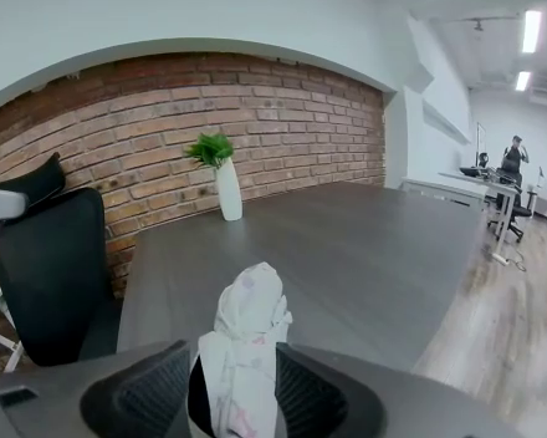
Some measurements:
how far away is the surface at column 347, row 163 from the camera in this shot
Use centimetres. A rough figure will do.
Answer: 126 centimetres
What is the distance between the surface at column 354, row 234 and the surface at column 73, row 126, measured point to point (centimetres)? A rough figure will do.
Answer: 98 centimetres
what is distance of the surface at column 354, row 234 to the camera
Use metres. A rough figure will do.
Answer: 0.44 metres
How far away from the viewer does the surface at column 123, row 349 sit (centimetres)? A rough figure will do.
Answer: 15 centimetres
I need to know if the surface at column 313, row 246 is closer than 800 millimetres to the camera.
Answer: Yes
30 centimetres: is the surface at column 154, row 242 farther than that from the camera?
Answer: Yes
